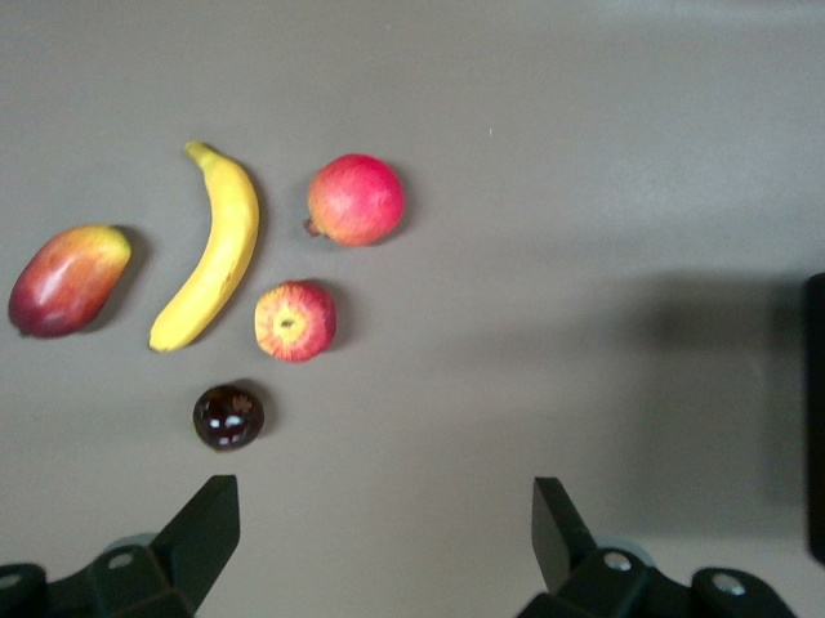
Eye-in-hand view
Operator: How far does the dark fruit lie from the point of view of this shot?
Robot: 17.0 inches.
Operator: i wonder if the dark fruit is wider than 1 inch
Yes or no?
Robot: Yes.
